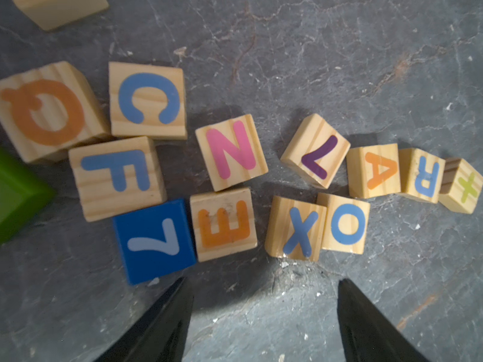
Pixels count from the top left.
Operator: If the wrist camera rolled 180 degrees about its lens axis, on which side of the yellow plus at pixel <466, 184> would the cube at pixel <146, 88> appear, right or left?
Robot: right
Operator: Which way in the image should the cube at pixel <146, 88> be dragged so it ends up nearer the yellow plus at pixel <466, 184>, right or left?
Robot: right
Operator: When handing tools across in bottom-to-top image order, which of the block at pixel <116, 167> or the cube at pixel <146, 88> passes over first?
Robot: the block
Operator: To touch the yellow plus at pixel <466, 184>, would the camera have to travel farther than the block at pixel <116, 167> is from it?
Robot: yes
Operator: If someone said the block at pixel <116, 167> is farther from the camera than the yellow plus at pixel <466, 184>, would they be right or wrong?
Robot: wrong
